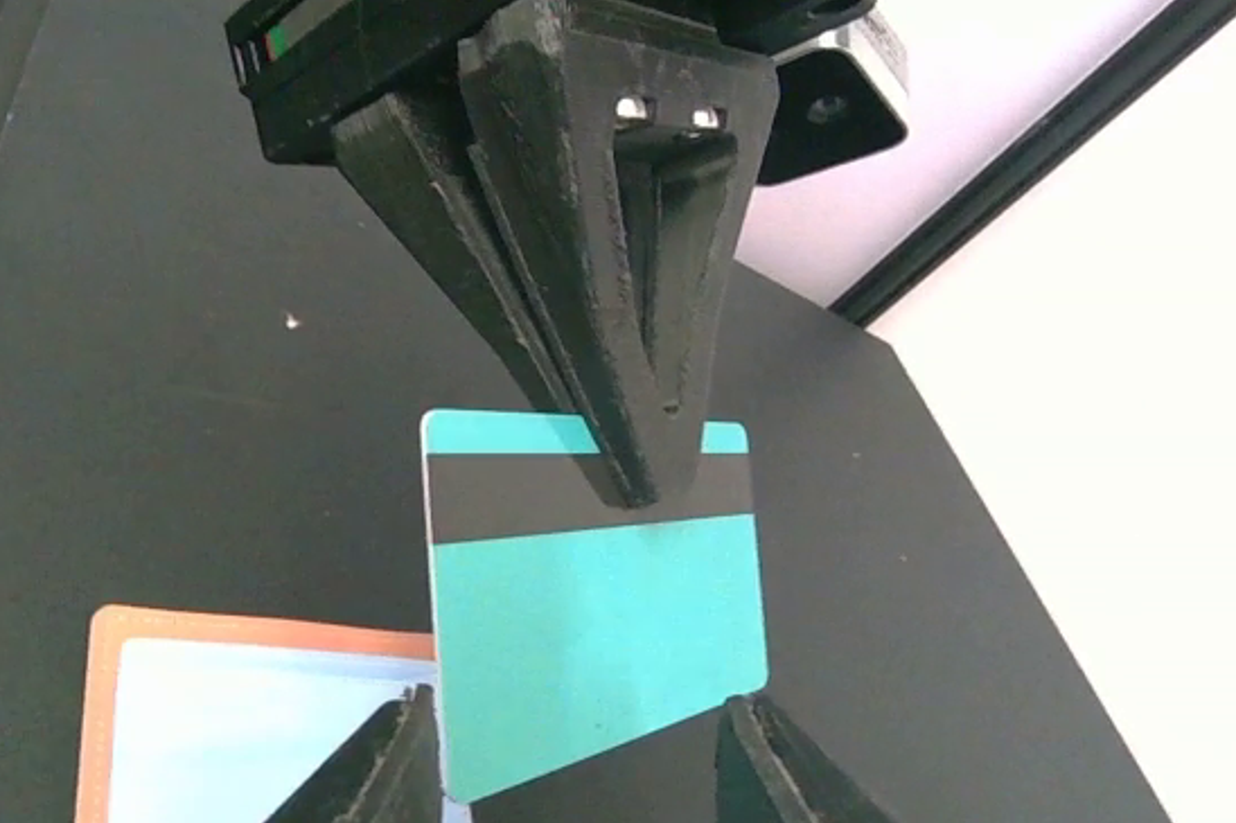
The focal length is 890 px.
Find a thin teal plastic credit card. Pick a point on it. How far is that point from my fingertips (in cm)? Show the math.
Where the fingertips would meet: at (580, 745), depth ≈ 9.6 cm
Thin teal plastic credit card: at (596, 625), depth ≈ 14.1 cm
Forward = object depth − fingertip depth = 14.1 − 9.6 = 4.5 cm
Right of the fingertips ≈ 0.4 cm
Down from the fingertips ≈ -0.3 cm
Total distance = √(forward² + right² + down²) = √(4.5² + 0.4² + (-0.3)²) = 4.5 cm
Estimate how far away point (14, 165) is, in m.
0.309
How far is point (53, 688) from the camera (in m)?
0.214
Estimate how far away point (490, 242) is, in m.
0.140
